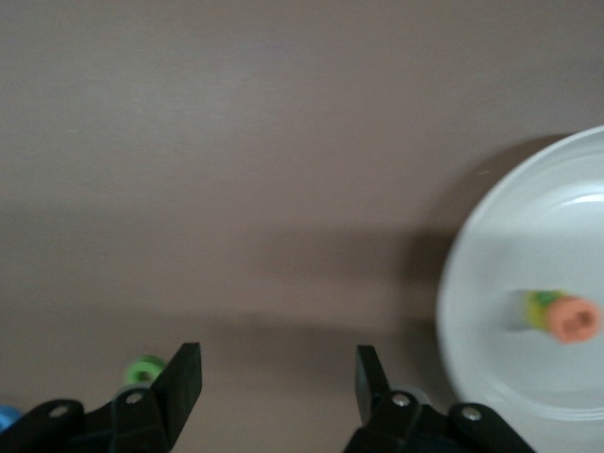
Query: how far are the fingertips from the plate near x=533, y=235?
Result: 6.5 inches, roughly.
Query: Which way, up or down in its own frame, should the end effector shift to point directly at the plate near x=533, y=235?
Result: Shift up.
